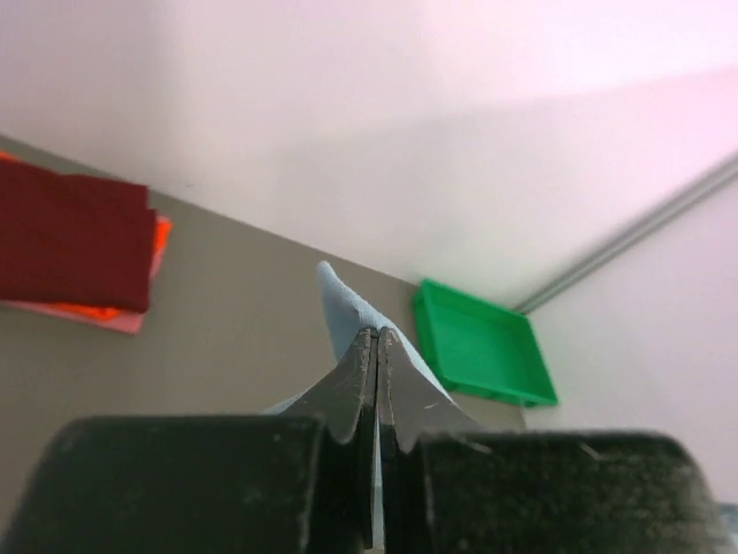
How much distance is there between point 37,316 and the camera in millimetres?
564

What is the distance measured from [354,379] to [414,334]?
0.894m

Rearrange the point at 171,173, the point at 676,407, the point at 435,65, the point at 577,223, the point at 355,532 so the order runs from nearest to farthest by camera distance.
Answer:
the point at 355,532 < the point at 435,65 < the point at 171,173 < the point at 676,407 < the point at 577,223

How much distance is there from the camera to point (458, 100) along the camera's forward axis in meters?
0.716

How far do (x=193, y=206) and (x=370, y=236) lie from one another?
34.9 centimetres

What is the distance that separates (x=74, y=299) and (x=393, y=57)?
0.543m

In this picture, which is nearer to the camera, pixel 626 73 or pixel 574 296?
pixel 626 73

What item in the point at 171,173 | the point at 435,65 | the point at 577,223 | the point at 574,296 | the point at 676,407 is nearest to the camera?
the point at 435,65

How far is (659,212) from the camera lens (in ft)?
3.142

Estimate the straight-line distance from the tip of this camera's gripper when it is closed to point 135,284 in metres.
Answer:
0.579

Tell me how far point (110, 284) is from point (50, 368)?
12.3 cm

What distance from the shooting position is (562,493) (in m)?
0.030

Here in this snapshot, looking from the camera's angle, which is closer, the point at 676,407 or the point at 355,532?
the point at 355,532

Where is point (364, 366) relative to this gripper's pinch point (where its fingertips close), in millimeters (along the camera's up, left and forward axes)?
(-2, 3, -44)

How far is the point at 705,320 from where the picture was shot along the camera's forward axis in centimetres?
85.6

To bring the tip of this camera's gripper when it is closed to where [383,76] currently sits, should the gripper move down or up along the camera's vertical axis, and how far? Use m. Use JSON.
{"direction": "up", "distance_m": 0.320}

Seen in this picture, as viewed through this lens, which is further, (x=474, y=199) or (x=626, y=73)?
(x=474, y=199)

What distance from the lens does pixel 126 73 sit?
629 mm

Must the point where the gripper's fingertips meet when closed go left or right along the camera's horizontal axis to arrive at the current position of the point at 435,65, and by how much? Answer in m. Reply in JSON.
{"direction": "right", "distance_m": 0.089}

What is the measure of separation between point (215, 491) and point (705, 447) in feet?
3.330

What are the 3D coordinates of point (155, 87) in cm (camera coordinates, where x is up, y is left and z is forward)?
(27.7, 32.0, 64.8)

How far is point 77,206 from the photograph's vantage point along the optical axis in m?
0.625

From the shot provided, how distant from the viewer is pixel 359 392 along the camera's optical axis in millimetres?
90

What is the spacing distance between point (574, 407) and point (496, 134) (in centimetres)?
64.3

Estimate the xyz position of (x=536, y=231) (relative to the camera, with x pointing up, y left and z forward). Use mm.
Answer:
(101, -354, 982)

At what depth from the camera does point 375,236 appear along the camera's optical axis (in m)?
0.944

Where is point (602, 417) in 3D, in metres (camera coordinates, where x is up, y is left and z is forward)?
(-0.300, -0.490, 0.961)
